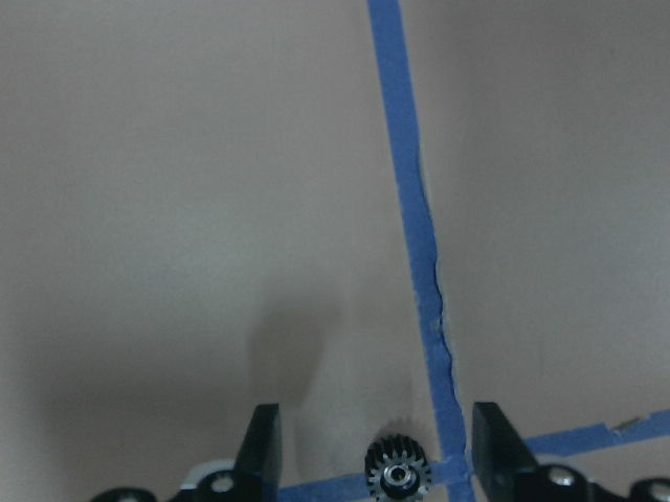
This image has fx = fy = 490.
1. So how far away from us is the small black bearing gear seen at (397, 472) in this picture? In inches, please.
6.5 inches
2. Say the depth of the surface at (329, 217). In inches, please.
6.3 inches
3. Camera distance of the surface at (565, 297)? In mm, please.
166 millimetres
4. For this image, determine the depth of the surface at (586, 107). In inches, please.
6.2 inches
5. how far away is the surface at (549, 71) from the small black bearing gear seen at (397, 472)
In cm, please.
14.2 centimetres
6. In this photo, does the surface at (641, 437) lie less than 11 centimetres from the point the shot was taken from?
no
